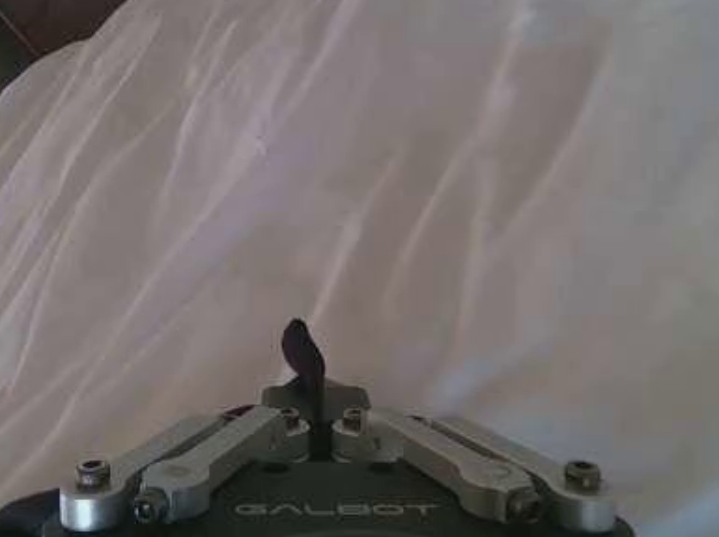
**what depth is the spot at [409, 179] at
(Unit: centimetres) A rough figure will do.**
Roughly 33 centimetres.

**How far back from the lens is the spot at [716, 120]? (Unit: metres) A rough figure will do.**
The spot at [716, 120] sits about 0.25 metres away.

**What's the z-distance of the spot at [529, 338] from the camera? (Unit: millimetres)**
Roughly 232 millimetres.

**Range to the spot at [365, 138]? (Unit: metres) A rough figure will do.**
The spot at [365, 138] sits about 0.38 metres away.

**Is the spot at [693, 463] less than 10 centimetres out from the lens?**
No.

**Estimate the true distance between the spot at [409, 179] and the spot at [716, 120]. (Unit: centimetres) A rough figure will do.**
It's about 13 centimetres.

